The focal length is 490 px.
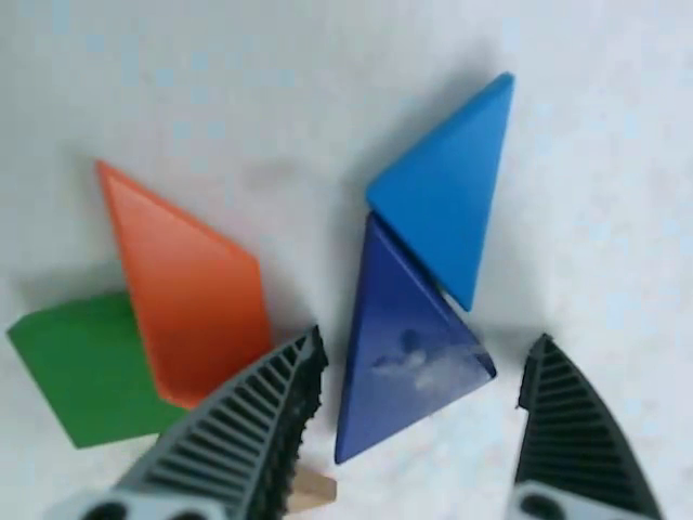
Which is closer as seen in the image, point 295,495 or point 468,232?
point 468,232

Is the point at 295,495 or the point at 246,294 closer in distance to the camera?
the point at 246,294

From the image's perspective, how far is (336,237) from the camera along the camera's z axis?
0.099 metres

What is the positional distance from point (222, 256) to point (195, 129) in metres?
0.024

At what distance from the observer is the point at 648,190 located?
94 millimetres

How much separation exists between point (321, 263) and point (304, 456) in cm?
5.6

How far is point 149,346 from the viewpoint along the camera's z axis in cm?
9.3

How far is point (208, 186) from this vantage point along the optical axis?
0.094m

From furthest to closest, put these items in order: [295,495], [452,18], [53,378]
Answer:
[295,495] > [53,378] > [452,18]

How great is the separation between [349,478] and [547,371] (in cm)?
6.1

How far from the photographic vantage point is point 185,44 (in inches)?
3.27

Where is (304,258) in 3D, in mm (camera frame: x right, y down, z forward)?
(-9, 0, 101)

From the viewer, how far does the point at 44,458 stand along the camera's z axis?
128mm

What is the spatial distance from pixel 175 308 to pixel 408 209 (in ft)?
0.154

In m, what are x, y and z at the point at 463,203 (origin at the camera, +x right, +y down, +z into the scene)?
(0.021, -0.010, 0.088)

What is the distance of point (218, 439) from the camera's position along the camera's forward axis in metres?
0.085

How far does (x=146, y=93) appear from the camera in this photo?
8.7 cm

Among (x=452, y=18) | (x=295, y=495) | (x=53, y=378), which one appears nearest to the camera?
(x=452, y=18)

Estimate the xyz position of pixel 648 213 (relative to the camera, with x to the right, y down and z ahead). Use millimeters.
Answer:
(59, -9, 96)

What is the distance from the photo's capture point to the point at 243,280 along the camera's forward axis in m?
0.094

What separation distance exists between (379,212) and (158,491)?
5.8 centimetres

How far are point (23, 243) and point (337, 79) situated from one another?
72 mm
